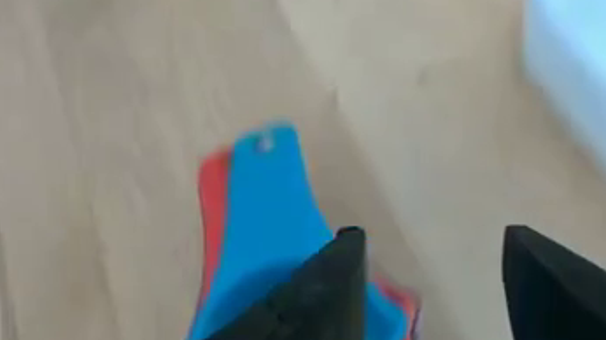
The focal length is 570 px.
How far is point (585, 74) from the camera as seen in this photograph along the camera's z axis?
0.231m

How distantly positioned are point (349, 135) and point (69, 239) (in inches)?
6.00

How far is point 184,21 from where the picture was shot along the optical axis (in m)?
0.362

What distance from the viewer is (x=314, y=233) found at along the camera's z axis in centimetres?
22.0

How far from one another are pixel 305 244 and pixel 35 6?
282mm

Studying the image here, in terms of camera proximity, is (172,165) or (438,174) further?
(172,165)

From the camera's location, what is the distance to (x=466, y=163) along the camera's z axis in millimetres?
282

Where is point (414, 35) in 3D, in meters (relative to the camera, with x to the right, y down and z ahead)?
(0.066, -0.079, 0.325)

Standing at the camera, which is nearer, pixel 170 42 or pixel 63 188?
pixel 63 188

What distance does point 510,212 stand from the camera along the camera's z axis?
26.6 cm

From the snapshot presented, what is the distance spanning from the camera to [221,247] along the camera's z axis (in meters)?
0.231

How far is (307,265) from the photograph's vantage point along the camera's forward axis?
0.087 metres

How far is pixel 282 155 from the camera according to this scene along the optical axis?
0.806ft

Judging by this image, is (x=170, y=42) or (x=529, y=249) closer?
(x=529, y=249)

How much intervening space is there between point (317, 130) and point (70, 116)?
145 mm

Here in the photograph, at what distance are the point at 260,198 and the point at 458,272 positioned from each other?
99mm

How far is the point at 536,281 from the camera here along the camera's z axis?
8.3cm

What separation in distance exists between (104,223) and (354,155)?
0.437 ft

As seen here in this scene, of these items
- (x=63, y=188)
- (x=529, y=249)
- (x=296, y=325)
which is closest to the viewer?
(x=296, y=325)

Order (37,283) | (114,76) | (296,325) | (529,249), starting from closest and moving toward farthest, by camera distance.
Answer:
(296,325) < (529,249) < (37,283) < (114,76)

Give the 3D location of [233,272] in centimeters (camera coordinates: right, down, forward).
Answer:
(-2.5, 3.9, 22.2)

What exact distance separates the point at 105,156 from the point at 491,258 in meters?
0.212

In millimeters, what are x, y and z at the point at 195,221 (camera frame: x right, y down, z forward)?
(-53, 26, 297)
